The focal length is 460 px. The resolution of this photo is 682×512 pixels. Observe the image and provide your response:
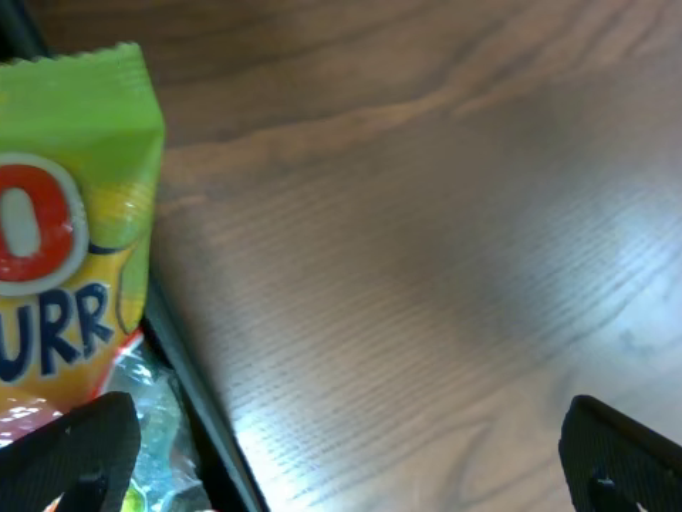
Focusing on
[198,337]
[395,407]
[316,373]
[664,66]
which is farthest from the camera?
[664,66]

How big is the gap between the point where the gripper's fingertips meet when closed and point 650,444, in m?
0.054

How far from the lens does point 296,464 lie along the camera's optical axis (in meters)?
0.225

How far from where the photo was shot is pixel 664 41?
30.8 centimetres

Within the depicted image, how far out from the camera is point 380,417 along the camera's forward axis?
9.53 inches

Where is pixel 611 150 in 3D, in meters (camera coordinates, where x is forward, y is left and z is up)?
(0.297, -0.176, 0.069)

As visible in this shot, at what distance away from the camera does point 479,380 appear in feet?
0.880

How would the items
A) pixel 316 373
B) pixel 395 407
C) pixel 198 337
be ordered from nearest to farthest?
pixel 198 337 → pixel 316 373 → pixel 395 407

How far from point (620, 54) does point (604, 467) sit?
300 millimetres

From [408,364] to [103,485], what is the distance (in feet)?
0.584

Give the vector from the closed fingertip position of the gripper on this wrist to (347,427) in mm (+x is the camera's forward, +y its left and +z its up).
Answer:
(139, -3, -53)

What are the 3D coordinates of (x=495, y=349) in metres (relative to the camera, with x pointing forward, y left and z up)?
(0.271, -0.091, -0.055)

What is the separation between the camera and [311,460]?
0.748ft

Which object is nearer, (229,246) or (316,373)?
(229,246)

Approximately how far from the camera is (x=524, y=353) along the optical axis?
28.1cm

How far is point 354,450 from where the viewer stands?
0.780 feet

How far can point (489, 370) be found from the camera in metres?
0.271

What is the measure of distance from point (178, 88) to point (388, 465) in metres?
0.211

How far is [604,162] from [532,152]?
65 mm

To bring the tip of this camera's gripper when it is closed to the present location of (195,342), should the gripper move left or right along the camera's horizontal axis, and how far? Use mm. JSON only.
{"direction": "left", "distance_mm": 63}

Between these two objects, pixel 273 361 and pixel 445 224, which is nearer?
pixel 273 361

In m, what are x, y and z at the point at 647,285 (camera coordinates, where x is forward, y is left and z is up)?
(0.326, -0.220, -0.021)

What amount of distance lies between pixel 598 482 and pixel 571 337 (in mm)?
240

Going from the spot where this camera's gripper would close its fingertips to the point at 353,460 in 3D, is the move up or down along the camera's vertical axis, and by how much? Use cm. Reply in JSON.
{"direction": "down", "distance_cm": 7.2}

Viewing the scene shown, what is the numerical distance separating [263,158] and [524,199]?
0.515ft

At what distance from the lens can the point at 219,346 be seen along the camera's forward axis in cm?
20.4

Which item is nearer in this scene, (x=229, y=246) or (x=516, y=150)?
(x=229, y=246)
